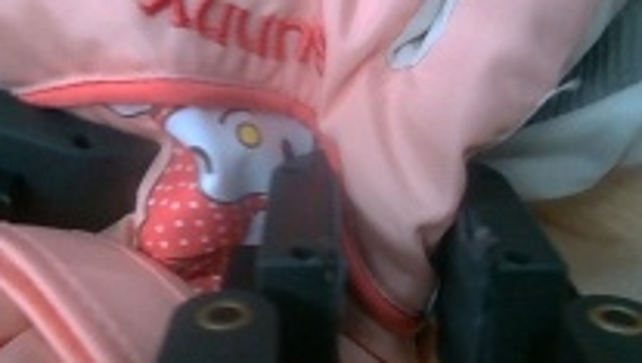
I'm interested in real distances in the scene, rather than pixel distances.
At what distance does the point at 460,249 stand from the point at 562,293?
0.014 meters

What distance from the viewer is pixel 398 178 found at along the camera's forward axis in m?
0.088

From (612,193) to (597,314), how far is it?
6.2cm

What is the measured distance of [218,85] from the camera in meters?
0.092

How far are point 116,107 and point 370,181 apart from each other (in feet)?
0.120

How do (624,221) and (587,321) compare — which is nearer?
(587,321)

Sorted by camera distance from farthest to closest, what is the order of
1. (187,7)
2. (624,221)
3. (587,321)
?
(624,221) > (187,7) > (587,321)

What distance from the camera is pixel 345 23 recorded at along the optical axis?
0.091 m

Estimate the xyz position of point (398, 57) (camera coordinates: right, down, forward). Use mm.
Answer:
(10, -16, 90)

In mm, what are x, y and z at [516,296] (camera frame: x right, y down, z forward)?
(21, 12, 73)

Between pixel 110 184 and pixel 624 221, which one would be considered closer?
pixel 110 184

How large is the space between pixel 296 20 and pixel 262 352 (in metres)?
0.049

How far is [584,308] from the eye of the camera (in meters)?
0.070

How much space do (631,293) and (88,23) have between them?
97 millimetres

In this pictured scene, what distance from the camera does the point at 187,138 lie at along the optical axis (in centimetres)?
9.2

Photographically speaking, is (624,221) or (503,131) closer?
(503,131)

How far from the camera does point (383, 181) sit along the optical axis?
0.290ft

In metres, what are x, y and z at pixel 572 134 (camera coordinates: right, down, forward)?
(0.035, -0.006, 0.094)

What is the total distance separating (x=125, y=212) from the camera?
0.313 feet

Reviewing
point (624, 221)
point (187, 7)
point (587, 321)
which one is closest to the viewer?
point (587, 321)

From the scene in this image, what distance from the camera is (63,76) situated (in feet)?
0.304

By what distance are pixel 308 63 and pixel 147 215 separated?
0.101ft

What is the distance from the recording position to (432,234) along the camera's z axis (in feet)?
0.289
